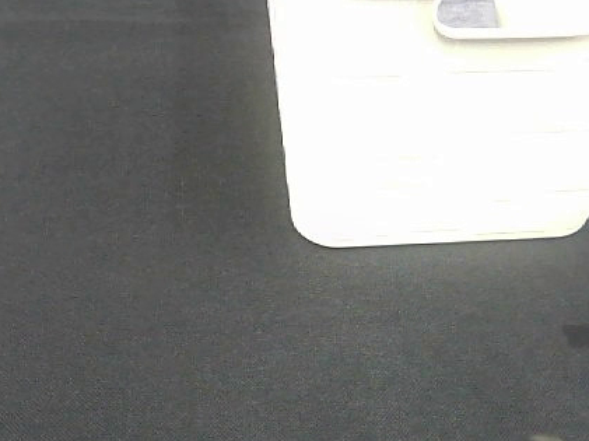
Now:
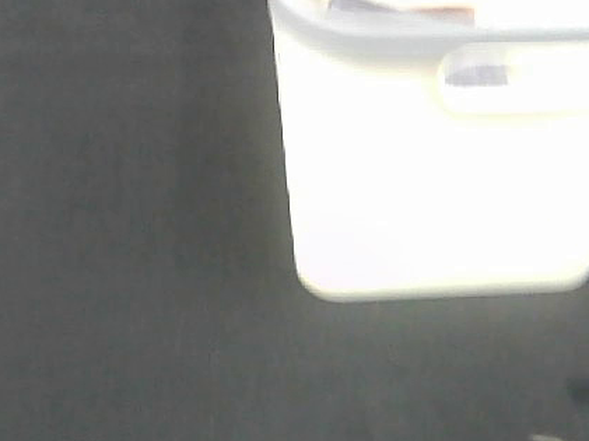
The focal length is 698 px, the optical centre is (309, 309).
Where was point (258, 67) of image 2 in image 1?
[252, 34]
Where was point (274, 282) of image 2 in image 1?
[270, 233]
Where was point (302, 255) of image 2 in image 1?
[297, 202]
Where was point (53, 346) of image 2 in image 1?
[48, 293]
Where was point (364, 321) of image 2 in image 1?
[360, 269]
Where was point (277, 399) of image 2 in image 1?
[273, 342]
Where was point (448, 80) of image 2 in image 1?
out of view
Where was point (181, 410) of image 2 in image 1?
[176, 353]
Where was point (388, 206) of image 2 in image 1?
[382, 142]
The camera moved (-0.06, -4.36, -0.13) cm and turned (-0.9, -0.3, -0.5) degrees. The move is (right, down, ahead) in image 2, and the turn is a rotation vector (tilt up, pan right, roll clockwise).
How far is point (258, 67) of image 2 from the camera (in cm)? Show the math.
Same point in image 1: (252, 34)
Lens distortion: small
Without the rotation = (252, 34) rotated by (0.9, 0.3, 0.5) degrees = (258, 21)
Disparity in y = 21 - 67 = -46 px
Pixels from centre = 21 - 309 = -288 px
Depth = (focal length * move down - pixels from centre * move ahead) / disparity = (698 * (-4.36) - (-288) * (-0.13)) / (-46) = (-3043.28 - 37.44) / (-46) = -3080.72 / (-46) = 67.0 cm
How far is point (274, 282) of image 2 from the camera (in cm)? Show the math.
Same point in image 1: (270, 233)
Lens distortion: small
Without the rotation = (270, 233) rotated by (0.9, 0.3, 0.5) degrees = (274, 222)
Disparity in y = 222 - 282 = -60 px
Pixels from centre = 222 - 309 = -87 px
Depth = (focal length * move down - pixels from centre * move ahead) / disparity = (698 * (-4.36) - (-87) * (-0.13)) / (-60) = (-3043.28 - 11.31) / (-60) = -3054.59 / (-60) = 50.9 cm
